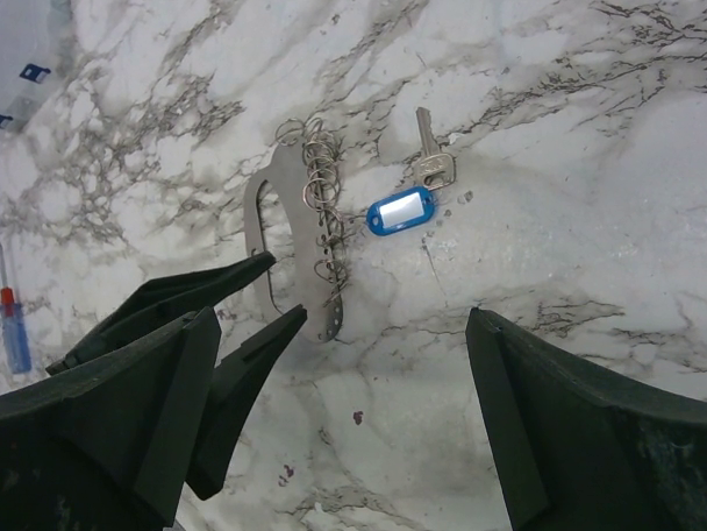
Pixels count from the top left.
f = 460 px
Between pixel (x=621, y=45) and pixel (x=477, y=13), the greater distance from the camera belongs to pixel (x=477, y=13).
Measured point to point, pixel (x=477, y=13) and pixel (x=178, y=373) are 25.3 cm apart.
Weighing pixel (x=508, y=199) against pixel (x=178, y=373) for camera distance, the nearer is pixel (x=178, y=373).
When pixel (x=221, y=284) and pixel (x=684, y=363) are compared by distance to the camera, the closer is pixel (x=684, y=363).
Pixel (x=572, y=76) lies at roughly 23.0 cm from the camera.
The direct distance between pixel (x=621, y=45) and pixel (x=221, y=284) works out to 23.6 cm.
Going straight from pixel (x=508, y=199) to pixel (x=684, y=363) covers 11.2 cm.
